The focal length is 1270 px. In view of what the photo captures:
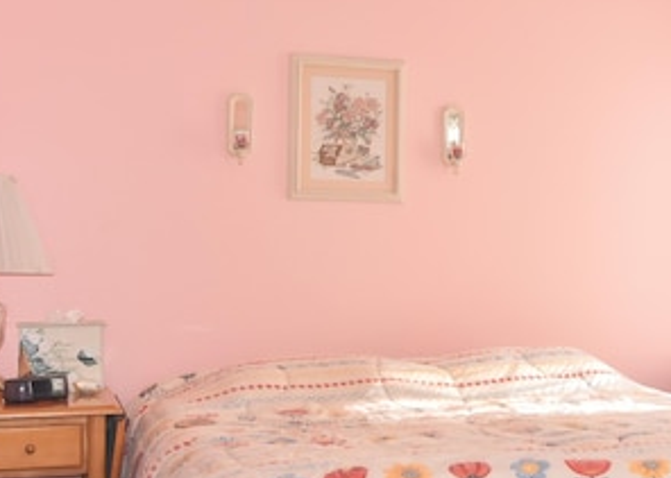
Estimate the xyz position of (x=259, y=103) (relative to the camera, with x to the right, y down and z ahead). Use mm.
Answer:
(-284, -516, 4880)

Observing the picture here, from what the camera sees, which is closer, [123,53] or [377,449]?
[377,449]

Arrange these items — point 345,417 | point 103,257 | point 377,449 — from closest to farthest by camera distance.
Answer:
1. point 377,449
2. point 345,417
3. point 103,257

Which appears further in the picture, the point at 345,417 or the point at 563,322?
the point at 563,322

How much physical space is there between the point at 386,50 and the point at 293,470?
2411mm

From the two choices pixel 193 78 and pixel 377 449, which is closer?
pixel 377 449

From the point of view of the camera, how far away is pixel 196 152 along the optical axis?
15.9 feet

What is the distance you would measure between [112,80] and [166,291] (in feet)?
2.62

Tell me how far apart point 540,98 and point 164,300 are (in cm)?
172

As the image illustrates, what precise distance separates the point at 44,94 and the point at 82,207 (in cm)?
43

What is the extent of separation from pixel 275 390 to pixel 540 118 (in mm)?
1700

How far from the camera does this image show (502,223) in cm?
511

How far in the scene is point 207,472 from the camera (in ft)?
10.1

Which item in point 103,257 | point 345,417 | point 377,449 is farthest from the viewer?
point 103,257

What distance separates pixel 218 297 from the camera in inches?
190

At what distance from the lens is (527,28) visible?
5167 millimetres

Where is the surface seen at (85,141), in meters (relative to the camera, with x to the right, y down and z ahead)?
(-0.90, -0.35, 4.75)

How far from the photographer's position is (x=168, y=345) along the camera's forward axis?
4.78m

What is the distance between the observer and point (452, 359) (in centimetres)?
467

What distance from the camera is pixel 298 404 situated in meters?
4.19

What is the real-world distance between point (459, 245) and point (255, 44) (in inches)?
44.0

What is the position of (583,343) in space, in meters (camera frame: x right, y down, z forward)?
(1.02, 0.43, 5.18)

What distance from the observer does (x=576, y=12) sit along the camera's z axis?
5222 mm
